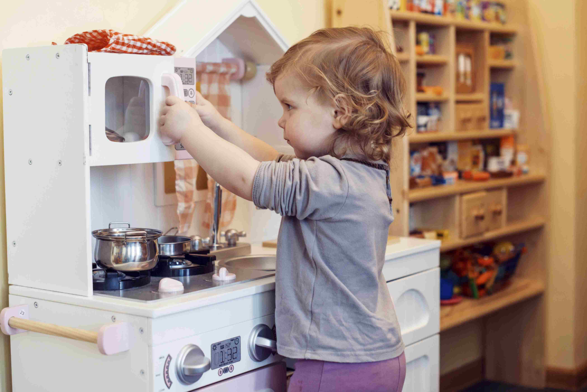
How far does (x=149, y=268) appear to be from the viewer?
3.86 feet

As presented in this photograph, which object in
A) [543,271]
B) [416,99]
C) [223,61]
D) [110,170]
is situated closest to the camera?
[110,170]

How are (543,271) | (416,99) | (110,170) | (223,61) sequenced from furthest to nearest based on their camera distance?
(543,271)
(416,99)
(223,61)
(110,170)

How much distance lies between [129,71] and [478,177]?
183 centimetres

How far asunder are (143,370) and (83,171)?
345mm

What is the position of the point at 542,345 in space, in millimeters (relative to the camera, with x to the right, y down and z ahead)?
(1165, 696, 2979)

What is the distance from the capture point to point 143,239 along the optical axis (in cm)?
115

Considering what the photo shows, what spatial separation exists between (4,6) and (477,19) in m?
2.04

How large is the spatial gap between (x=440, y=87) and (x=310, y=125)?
1.52 metres

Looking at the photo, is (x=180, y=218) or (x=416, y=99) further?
(x=416, y=99)

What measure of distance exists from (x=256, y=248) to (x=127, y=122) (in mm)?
642

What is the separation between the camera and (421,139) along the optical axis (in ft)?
7.59

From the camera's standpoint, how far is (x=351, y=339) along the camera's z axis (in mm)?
1121

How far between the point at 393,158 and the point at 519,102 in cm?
191

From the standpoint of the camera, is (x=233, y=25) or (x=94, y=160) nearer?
(x=94, y=160)

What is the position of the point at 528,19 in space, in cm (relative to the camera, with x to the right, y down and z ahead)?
(105, -79, 285)

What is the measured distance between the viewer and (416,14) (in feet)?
7.48

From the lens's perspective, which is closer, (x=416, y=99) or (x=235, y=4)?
(x=235, y=4)

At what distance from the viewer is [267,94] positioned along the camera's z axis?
1788mm

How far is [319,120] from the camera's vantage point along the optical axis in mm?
1133

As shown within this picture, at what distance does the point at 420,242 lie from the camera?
172 centimetres

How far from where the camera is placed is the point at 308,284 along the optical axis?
112 cm

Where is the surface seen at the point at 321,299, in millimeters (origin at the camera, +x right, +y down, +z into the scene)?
(49, 181, 1115)
